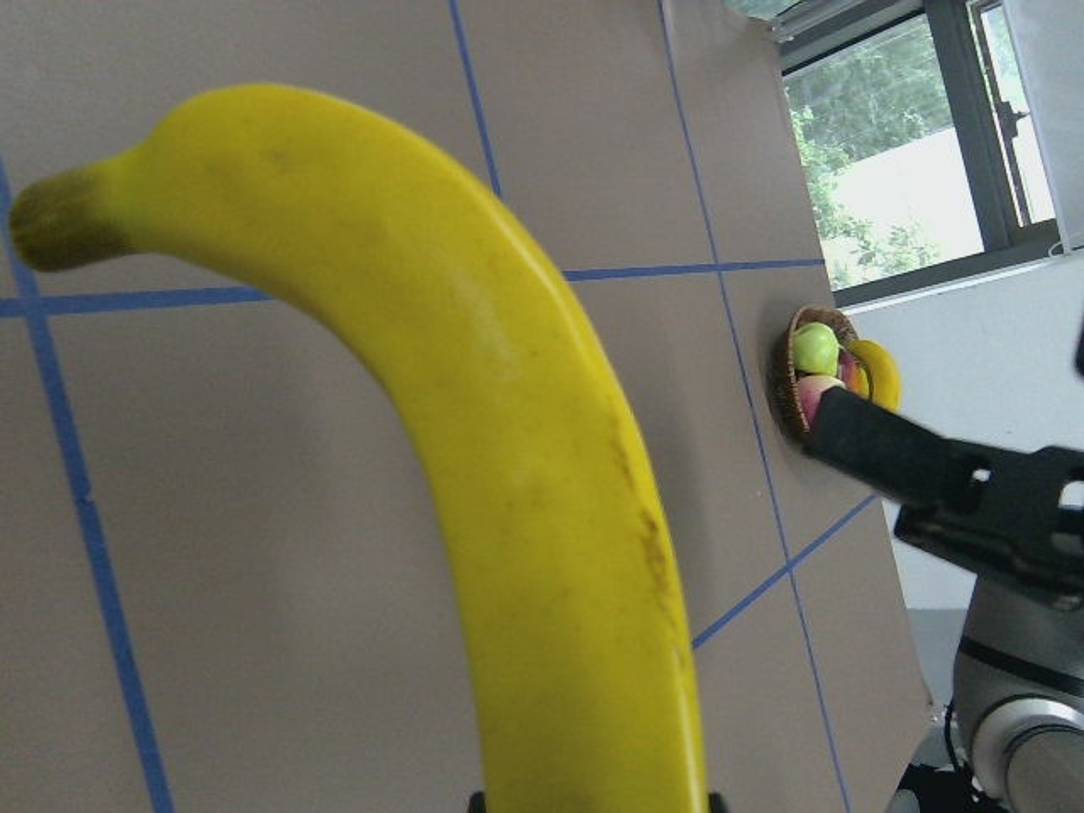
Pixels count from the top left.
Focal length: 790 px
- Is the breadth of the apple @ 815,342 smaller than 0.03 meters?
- Nope.
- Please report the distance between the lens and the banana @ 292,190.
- Approx. 0.142 meters.
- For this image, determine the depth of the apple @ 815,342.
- Approx. 1.058 meters.
